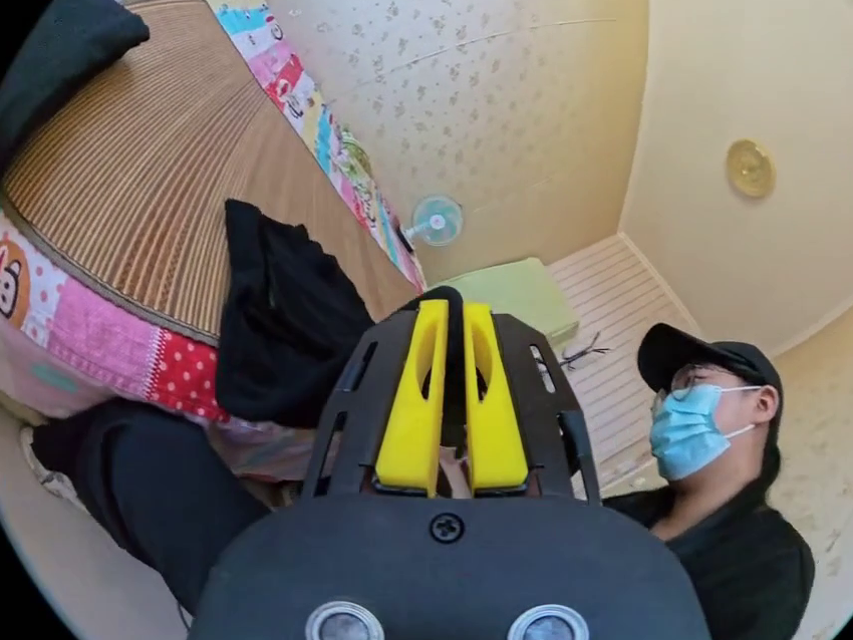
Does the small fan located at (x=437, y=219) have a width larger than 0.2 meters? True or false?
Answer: True.
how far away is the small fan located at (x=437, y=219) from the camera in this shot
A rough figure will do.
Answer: 191 centimeters from the camera.
